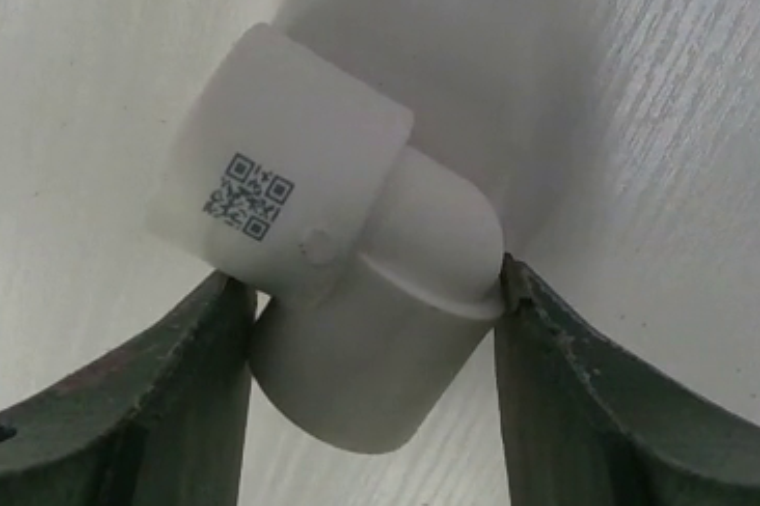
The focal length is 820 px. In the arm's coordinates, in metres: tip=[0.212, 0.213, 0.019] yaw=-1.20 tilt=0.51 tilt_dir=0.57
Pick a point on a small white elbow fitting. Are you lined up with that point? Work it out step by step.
Small white elbow fitting: pixel (297, 187)
Going straight down, the gripper lands at: (380, 278)
Error right in the picture ≈ -0.007 m
Error up in the picture ≈ 0.029 m
Picture right, in the arm's axes = (cos(yaw), sin(yaw)) = (cos(-1.20), sin(-1.20)) = (0.362, -0.932)
Picture up, in the arm's axes = (-sin(yaw), cos(yaw)) = (0.932, 0.362)
Move = error right · picture right + error up · picture up = -0.007 · (0.362, -0.932) + 0.029 · (0.932, 0.362) = (0.024, 0.017) m
Target = tip + move = (0.212, 0.213) + (0.024, 0.017) = (0.236, 0.230) m
Distance to move = √(0.024² + 0.017²) = 0.029 m
Lined up (within 0.02 m)? 0.029 ≥ 0.02, so no
